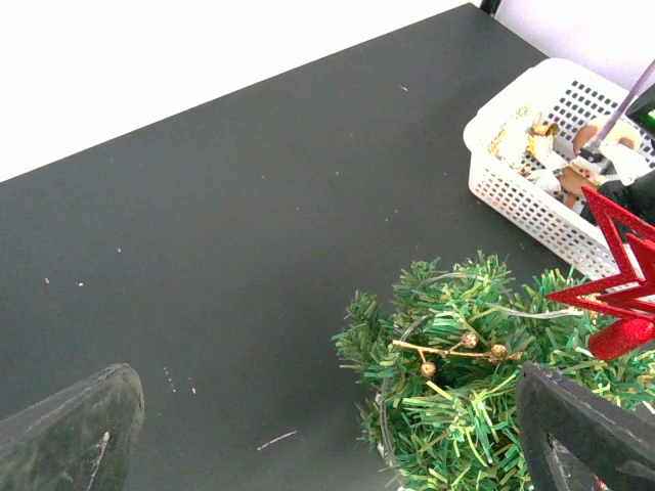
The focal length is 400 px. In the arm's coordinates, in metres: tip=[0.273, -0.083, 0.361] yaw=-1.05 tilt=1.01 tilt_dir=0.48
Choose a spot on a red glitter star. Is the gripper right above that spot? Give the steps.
Red glitter star: at (628, 332)
Where the gripper would land: (306, 471)
Offset right in the image ~ 0.111 m
Offset up in the image ~ 0.029 m
Image right, in the arm's axes = (cos(yaw), sin(yaw)) = (cos(-1.05), sin(-1.05)) = (0.498, -0.867)
Image up, in the arm's axes = (-sin(yaw), cos(yaw)) = (0.867, 0.498)
Move = offset right * image right + offset up * image up = 0.111 * (0.498, -0.867) + 0.029 * (0.867, 0.498) = (0.080, -0.082) m
New position = tip + move = (0.273, -0.083) + (0.080, -0.082) = (0.353, -0.165) m
Length of the move = sqrt(0.080**2 + (-0.082)**2) = 0.115 m
Lined up (within 0.02 m)? 0.115 >= 0.02, so no
